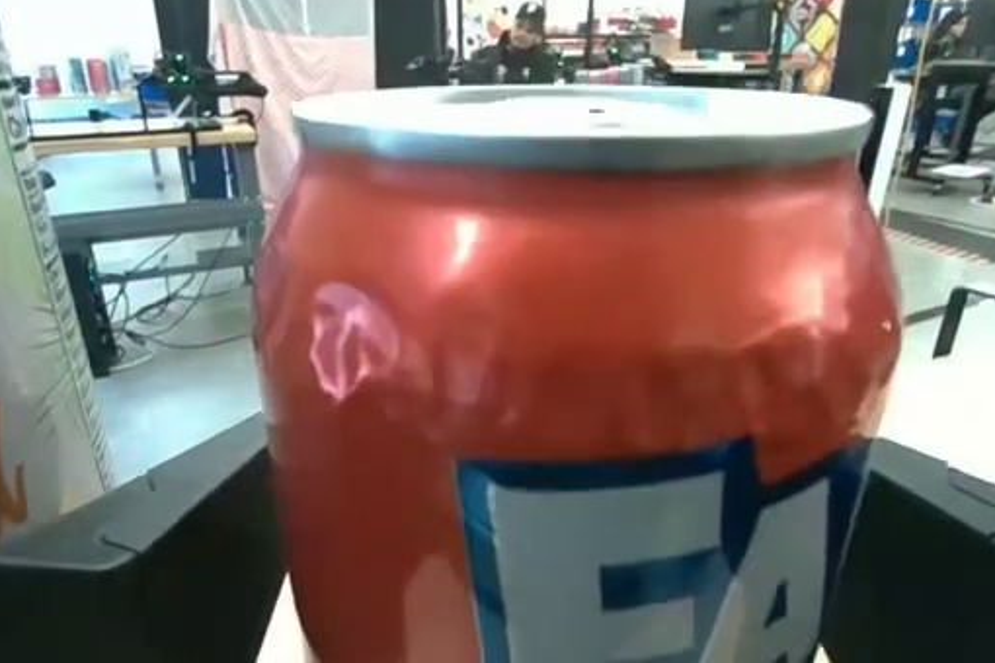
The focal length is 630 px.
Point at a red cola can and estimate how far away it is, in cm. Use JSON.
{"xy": [578, 332], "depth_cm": 5.5}
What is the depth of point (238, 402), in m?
2.205
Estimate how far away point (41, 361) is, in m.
0.079
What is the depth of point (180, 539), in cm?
6.6
